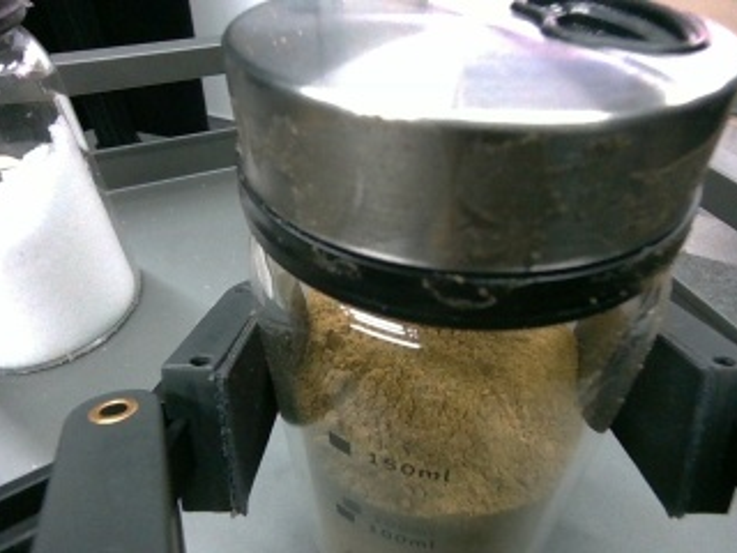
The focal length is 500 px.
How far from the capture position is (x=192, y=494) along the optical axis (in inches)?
2.94

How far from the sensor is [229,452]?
0.072m

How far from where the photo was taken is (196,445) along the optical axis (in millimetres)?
72

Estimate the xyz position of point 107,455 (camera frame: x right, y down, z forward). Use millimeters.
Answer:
(-29, 20, 58)

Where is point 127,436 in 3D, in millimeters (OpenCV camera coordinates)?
(-28, 19, 61)

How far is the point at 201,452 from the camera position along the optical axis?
2.84 inches

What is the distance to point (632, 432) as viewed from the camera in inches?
3.30

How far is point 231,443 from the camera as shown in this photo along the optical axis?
72mm

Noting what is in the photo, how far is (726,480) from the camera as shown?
71mm

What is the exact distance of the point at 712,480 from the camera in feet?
0.235

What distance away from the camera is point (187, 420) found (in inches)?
2.79
